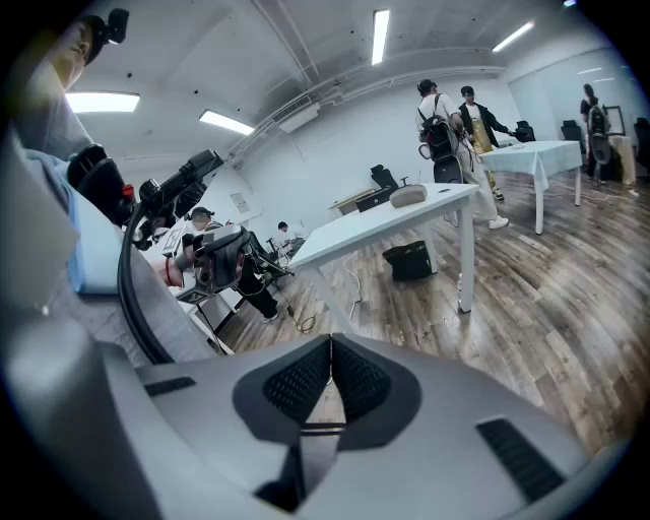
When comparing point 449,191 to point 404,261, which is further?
point 404,261

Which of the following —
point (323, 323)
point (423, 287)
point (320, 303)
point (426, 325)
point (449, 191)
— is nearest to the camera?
point (449, 191)

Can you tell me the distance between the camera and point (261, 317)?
2.01 meters

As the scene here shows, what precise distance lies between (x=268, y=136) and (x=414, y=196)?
4274 millimetres

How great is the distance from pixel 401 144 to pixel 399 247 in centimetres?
297.8

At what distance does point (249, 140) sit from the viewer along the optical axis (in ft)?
8.96

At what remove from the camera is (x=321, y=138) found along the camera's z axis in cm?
306.1

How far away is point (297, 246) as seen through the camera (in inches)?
139.38

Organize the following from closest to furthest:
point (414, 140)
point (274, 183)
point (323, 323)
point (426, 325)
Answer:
point (426, 325) < point (323, 323) < point (414, 140) < point (274, 183)

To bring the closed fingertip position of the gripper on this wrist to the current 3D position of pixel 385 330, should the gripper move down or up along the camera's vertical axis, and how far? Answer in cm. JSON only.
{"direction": "down", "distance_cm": 45.3}

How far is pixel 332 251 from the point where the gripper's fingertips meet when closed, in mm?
534

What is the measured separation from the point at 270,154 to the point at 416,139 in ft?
11.59

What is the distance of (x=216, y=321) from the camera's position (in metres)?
2.24

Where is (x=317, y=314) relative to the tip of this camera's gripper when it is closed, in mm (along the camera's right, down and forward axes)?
(-106, 541, 1386)

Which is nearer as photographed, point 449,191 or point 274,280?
point 449,191

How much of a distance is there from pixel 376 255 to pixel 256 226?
3.14 meters

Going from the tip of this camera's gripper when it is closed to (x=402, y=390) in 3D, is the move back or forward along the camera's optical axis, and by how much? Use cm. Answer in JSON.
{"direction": "back", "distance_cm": 6.7}

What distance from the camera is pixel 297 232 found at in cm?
358.2

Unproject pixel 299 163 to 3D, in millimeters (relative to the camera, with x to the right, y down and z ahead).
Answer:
(-719, -2266, 3387)

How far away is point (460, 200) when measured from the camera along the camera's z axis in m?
0.47

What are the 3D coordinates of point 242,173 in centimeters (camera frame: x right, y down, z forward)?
(-244.4, -234.0, 371.0)

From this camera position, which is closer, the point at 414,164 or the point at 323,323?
the point at 323,323

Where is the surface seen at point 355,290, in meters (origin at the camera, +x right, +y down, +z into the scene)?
(0.242, 0.312, 1.325)

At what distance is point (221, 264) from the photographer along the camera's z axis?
26.5cm

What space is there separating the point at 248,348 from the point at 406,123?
4.91m

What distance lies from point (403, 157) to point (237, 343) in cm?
458.5

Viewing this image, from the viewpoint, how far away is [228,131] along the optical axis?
2.23m
